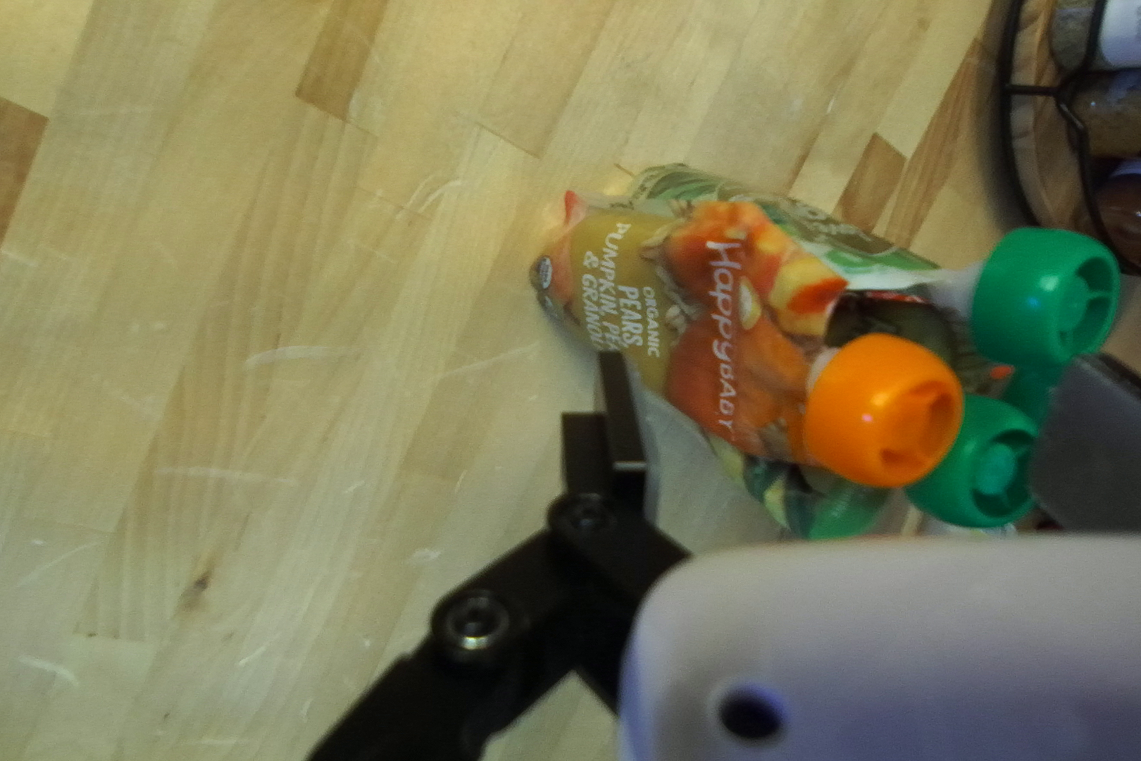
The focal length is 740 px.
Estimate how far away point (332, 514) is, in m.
0.281
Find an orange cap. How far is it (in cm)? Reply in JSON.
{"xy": [887, 397], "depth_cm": 14.8}
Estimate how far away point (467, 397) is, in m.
0.289
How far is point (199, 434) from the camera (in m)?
0.251
